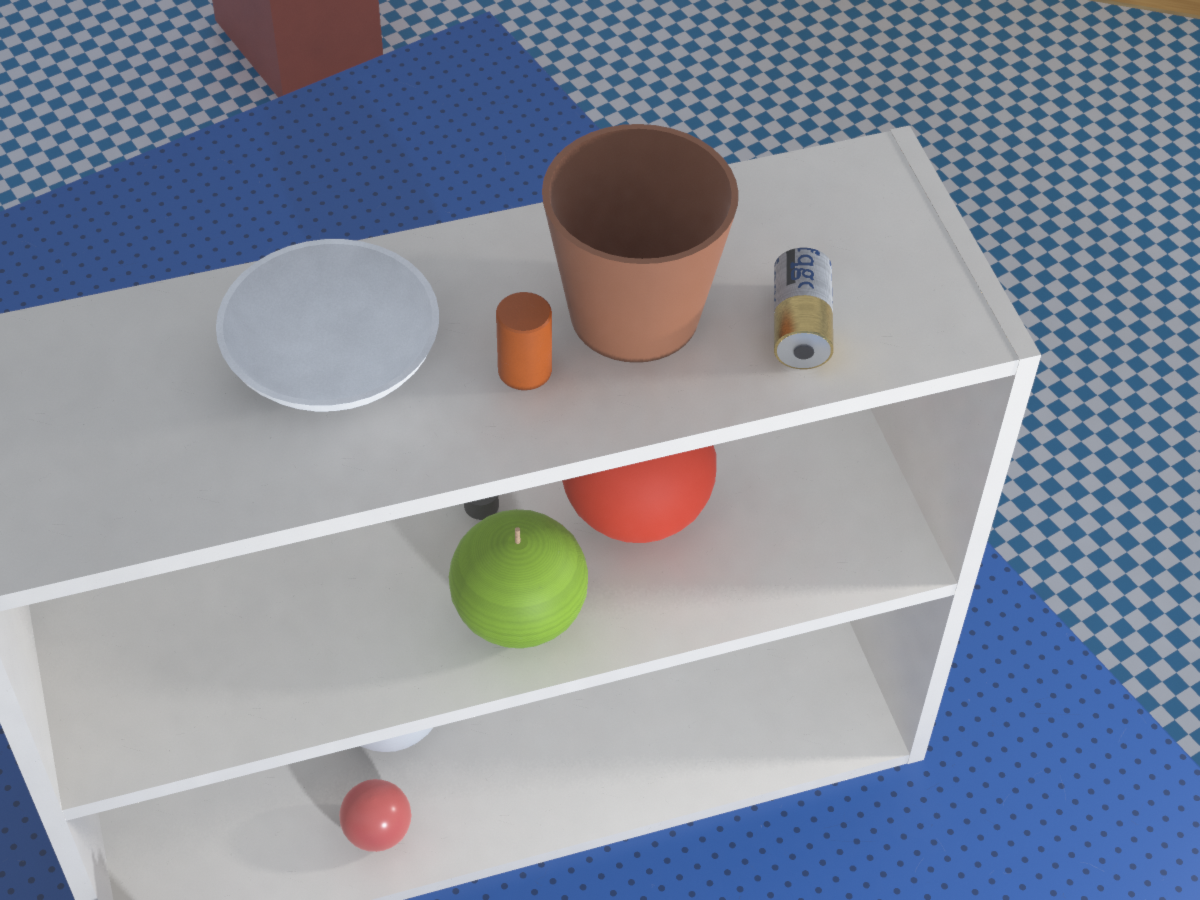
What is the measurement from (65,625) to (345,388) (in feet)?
0.78

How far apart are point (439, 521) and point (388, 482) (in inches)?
8.16

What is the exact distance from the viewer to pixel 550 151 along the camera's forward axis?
1.50m

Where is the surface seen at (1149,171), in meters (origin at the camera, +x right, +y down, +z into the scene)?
(0.673, -0.341, 2.494)

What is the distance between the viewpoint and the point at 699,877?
45.04 inches

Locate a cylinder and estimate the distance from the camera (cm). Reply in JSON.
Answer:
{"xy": [524, 340], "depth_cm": 86.1}

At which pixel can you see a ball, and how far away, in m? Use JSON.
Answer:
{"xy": [375, 815], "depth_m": 1.111}

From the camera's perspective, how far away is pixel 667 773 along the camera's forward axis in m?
1.17

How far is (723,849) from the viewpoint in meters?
1.16

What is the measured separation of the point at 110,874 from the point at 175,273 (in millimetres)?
462

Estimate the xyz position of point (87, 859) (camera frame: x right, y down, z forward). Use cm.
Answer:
(-25.8, 20.6, 102.4)

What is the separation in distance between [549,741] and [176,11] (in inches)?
67.63

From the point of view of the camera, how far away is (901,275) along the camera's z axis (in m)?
0.93

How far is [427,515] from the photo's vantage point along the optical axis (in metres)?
1.06

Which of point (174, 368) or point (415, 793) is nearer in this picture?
point (174, 368)

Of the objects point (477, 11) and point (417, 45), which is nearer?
point (417, 45)

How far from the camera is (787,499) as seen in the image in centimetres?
107.4

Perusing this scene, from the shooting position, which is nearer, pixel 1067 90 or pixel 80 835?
pixel 80 835

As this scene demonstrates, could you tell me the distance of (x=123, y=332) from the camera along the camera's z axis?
90.4 cm
